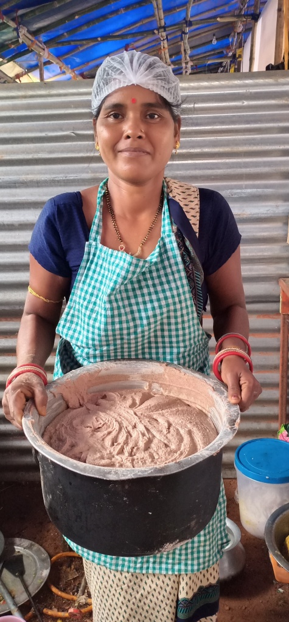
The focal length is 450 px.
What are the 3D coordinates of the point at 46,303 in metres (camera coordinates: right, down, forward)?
(-0.38, -0.03, 1.72)

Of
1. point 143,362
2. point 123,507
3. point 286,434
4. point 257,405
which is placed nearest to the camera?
point 123,507

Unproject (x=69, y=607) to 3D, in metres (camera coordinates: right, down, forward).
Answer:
(-0.43, 1.72, 2.58)

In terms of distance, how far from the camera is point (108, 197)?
171 cm

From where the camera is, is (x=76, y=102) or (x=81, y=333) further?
(x=76, y=102)

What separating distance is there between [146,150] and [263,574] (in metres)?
2.65

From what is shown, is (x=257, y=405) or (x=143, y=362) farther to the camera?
(x=257, y=405)

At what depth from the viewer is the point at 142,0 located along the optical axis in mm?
3469

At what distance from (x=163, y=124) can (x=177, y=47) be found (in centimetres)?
498

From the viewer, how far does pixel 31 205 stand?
319cm

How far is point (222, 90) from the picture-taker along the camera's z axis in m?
2.93

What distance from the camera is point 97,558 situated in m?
1.49

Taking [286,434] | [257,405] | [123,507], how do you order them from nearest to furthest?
[123,507] < [286,434] < [257,405]

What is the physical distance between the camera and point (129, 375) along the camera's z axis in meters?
1.60

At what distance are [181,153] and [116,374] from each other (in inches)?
79.2

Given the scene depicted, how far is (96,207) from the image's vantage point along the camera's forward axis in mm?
1676

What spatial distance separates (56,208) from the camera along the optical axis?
1.62 metres

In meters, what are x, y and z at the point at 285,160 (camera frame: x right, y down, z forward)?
(0.97, -1.03, 3.04)

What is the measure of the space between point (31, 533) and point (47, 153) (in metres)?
2.69

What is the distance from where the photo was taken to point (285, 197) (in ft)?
10.2

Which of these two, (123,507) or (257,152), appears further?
(257,152)

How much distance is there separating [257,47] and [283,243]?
359 cm

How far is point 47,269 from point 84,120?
1787 millimetres
